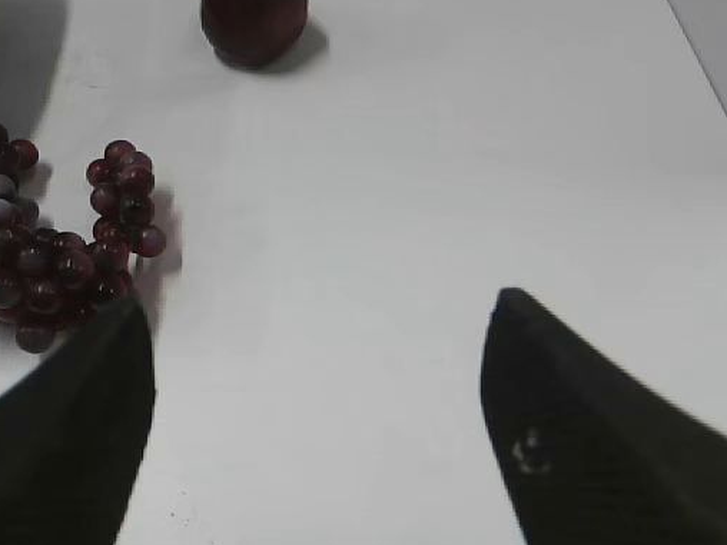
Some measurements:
Prompt: How much further along its pointing direction must the tool tip go to reach the level of the grapes at pixel 5,241?
A) 193 millimeters
B) 383 millimeters
Response: A

Prompt: Right or left: which way to slide the gripper toward the grapes at pixel 5,241?
A) left
B) right
Response: A

